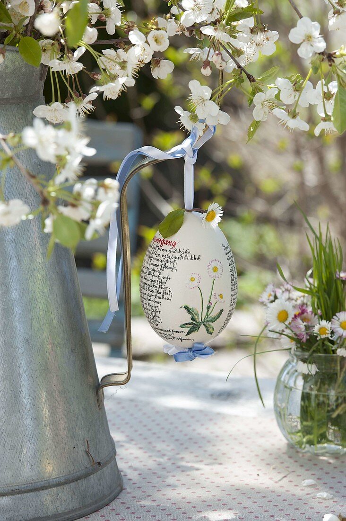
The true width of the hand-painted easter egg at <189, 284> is 6.4 centimetres.
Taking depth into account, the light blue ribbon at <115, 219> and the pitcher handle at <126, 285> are 4.6 centimetres apart.
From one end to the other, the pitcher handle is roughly 16.5 centimetres.
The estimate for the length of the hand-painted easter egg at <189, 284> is 8.9 centimetres.
